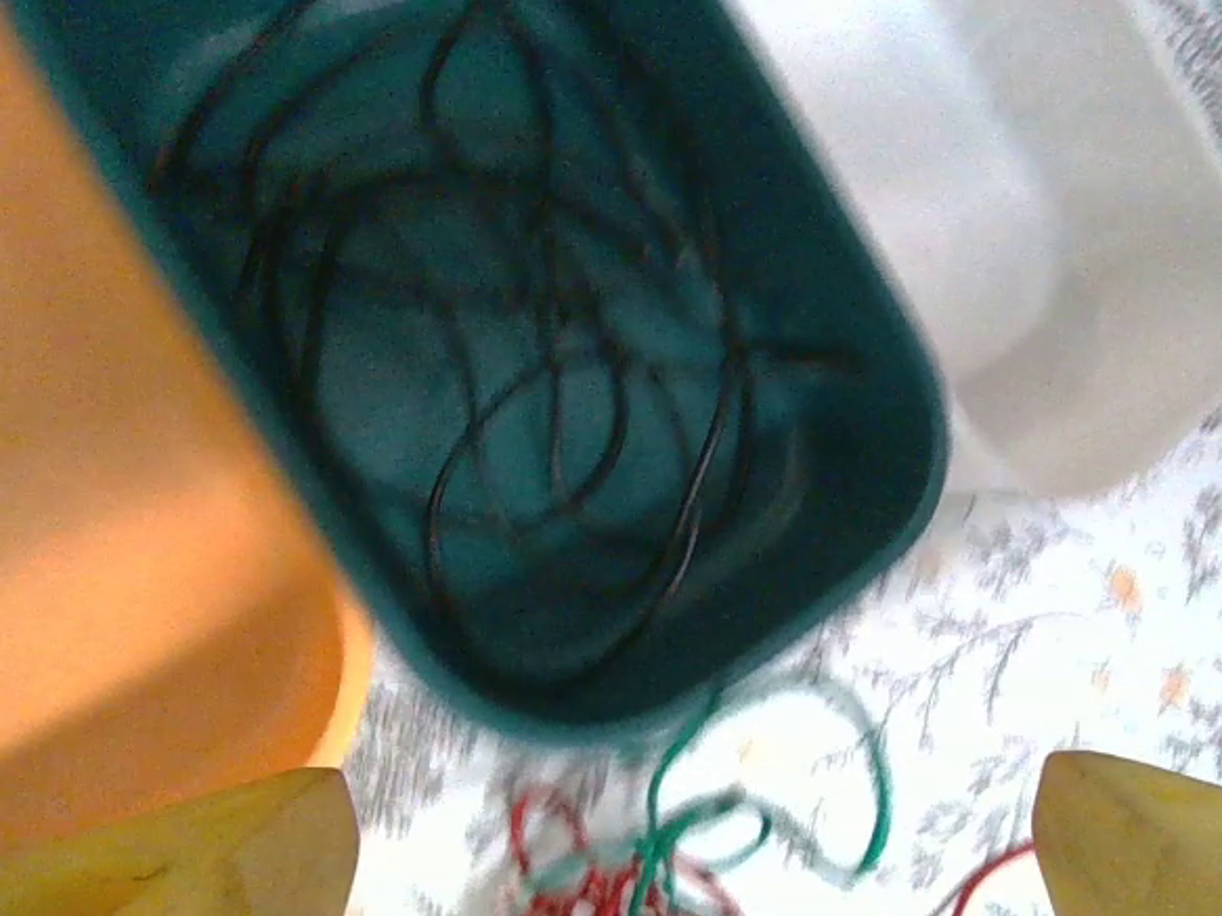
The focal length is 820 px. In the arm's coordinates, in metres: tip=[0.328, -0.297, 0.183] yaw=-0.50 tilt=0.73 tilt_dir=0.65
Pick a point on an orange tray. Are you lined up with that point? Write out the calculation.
Orange tray: at (126, 527)
Spot straight below the gripper: (547, 740)
Error right in the image ≈ -0.103 m
Error up in the image ≈ 0.053 m
Image right, in the arm's axes = (cos(yaw), sin(yaw)) = (cos(-0.50), sin(-0.50)) = (0.878, -0.479)
Image up, in the arm's axes = (-sin(yaw), cos(yaw)) = (0.479, 0.878)
Move = error right · image right + error up · image up = -0.103 · (0.878, -0.479) + 0.053 · (0.479, 0.878) = (-0.065, 0.096) m
Goal = tip + move = (0.328, -0.297) + (-0.065, 0.096) = (0.263, -0.201) m
Length of the move = √((-0.065)² + 0.096²) = 0.116 m
Lined up (within 0.02 m)? 0.116 ≥ 0.02, so no
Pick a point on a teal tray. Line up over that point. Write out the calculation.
Teal tray: at (839, 315)
Spot straight below the gripper: (547, 740)
Error right in the image ≈ 0.088 m
Error up in the image ≈ 0.119 m
Image right, in the arm's axes = (cos(yaw), sin(yaw)) = (cos(-0.50), sin(-0.50)) = (0.878, -0.479)
Image up, in the arm's axes = (-sin(yaw), cos(yaw)) = (0.479, 0.878)
Move = error right · image right + error up · image up = 0.088 · (0.878, -0.479) + 0.119 · (0.479, 0.878) = (0.134, 0.062) m
Goal = tip + move = (0.328, -0.297) + (0.134, 0.062) = (0.462, -0.235) m
Length of the move = √(0.134² + 0.062²) = 0.148 m
Already lined up (within 0.02 m)? 0.148 ≥ 0.02, so no
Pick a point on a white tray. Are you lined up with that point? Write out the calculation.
White tray: at (1049, 275)
Spot straight below the gripper: (547, 740)
Error right in the image ≈ 0.215 m
Error up in the image ≈ 0.173 m
Image right, in the arm's axes = (cos(yaw), sin(yaw)) = (cos(-0.50), sin(-0.50)) = (0.878, -0.479)
Image up, in the arm's axes = (-sin(yaw), cos(yaw)) = (0.479, 0.878)
Move = error right · image right + error up · image up = 0.215 · (0.878, -0.479) + 0.173 · (0.479, 0.878) = (0.272, 0.049) m
Goal = tip + move = (0.328, -0.297) + (0.272, 0.049) = (0.600, -0.248) m
Length of the move = √(0.272² + 0.049²) = 0.276 m
Lined up (within 0.02 m)? 0.276 ≥ 0.02, so no
